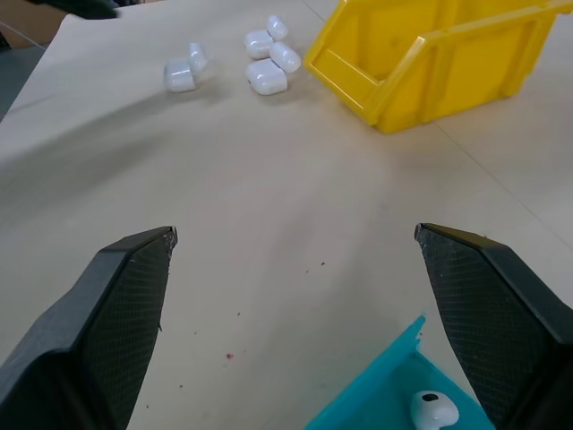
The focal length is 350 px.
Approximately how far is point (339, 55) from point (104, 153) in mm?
233

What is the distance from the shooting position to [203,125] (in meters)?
0.326

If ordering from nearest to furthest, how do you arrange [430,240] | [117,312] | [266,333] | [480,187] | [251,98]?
[117,312] → [430,240] → [266,333] → [480,187] → [251,98]

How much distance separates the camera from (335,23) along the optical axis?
30.9cm

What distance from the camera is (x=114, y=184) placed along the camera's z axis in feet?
0.907

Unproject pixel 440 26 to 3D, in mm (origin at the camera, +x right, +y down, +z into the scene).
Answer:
(162, -193, 354)

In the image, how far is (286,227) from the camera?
0.232 meters

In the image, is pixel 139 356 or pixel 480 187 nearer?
pixel 139 356

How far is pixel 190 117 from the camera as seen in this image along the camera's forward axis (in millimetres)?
338

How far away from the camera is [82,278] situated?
66mm

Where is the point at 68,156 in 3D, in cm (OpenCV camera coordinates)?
(-19.0, -5.2, 31.0)

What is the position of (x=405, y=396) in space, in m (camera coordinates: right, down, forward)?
(0.054, 0.079, 0.152)

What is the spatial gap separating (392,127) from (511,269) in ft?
0.773

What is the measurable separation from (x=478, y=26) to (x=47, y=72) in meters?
0.489

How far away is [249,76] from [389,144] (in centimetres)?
15.8

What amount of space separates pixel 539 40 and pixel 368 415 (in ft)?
0.988

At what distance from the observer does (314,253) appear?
0.709 ft

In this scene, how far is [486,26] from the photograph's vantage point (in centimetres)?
24.0

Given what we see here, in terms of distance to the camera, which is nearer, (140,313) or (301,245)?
(140,313)

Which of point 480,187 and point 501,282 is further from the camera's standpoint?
point 480,187

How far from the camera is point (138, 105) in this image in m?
0.362

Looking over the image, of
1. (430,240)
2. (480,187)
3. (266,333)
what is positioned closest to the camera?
(430,240)

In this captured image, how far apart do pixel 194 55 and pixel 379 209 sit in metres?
0.253
